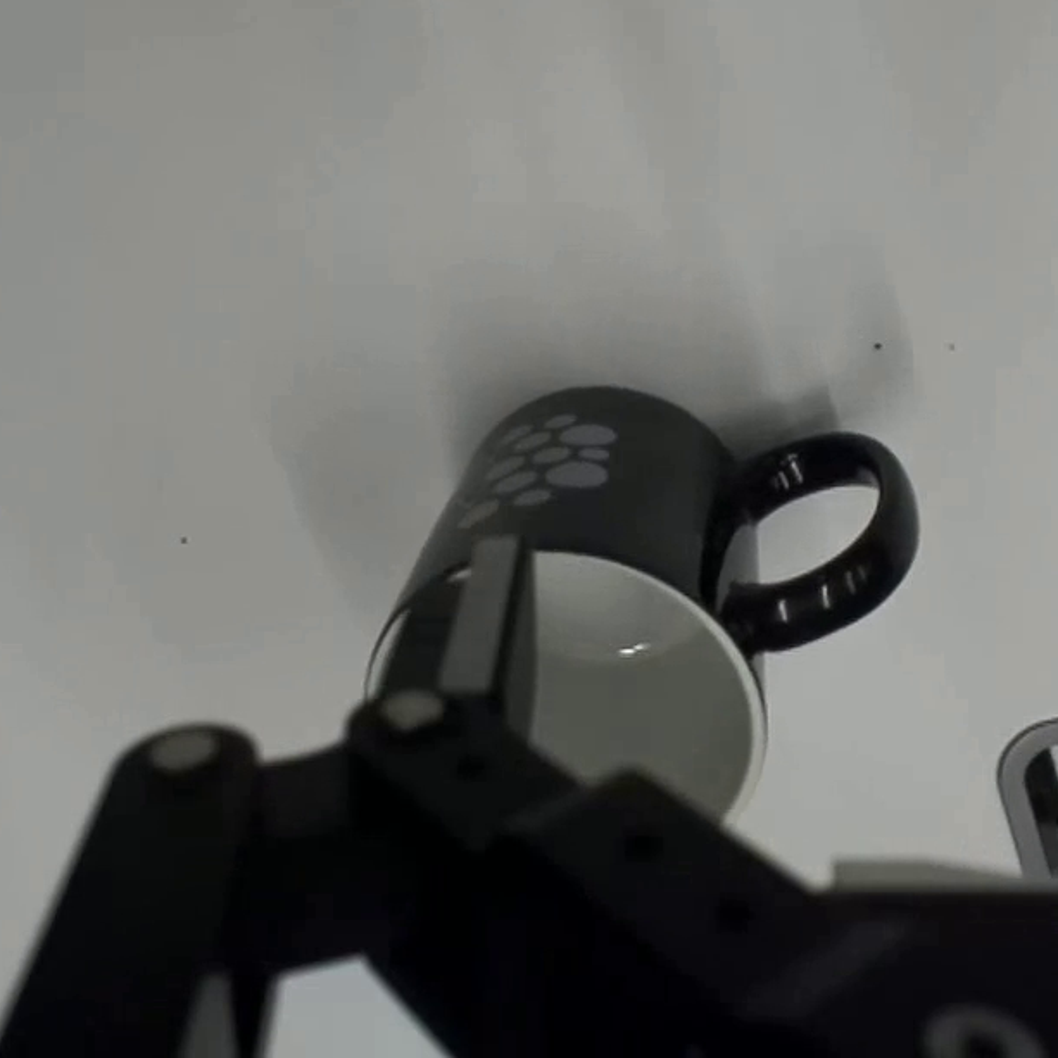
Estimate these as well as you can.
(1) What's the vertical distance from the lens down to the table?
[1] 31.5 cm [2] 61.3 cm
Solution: 1
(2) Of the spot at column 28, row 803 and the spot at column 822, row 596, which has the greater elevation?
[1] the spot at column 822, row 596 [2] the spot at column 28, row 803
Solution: 1
